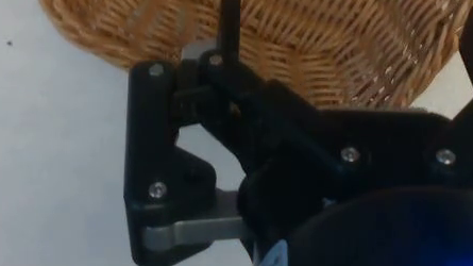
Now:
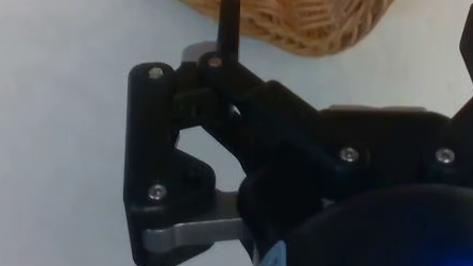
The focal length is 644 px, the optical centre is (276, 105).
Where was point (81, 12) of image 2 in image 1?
[91, 102]
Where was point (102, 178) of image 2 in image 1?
[108, 259]
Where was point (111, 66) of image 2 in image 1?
[120, 152]
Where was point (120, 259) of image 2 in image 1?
out of view
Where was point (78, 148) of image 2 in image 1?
[84, 231]
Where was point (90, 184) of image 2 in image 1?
[96, 265]
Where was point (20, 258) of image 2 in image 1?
out of view
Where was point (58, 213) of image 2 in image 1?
out of view
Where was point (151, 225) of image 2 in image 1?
on the gripper
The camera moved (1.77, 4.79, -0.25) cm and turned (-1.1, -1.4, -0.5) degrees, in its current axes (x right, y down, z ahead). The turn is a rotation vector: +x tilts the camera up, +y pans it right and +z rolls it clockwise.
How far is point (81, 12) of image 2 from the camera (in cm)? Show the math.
In image 1: (91, 102)
Lens distortion: small
With the camera's turn undone = (91, 102) rotated by (1.1, 1.4, 0.5) degrees = (108, 88)
Parallax in y = 88 − 12 = 76 px
Pixels from centre = 88 − 105 = -17 px
Depth = (focal length × move down − pixels from centre × move ahead) ÷ parallax = (644 × 4.79 − (-17) × (-0.25)) ÷ 76 = (3084.76 − 4.25) ÷ 76 = 3080.51 ÷ 76 = 40.5 cm
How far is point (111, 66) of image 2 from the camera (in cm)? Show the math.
In image 1: (120, 152)
Lens distortion: small
With the camera's turn undone = (120, 152) rotated by (1.1, 1.4, 0.5) degrees = (136, 138)
Parallax in y = 138 − 66 = 72 px
Pixels from centre = 138 − 105 = 33 px
Depth = (focal length × move down − pixels from centre × move ahead) ÷ parallax = (644 × 4.79 − 33 × (-0.25)) ÷ 72 = (3084.76 − (-8.25)) ÷ 72 = 3093.01 ÷ 72 = 43.0 cm
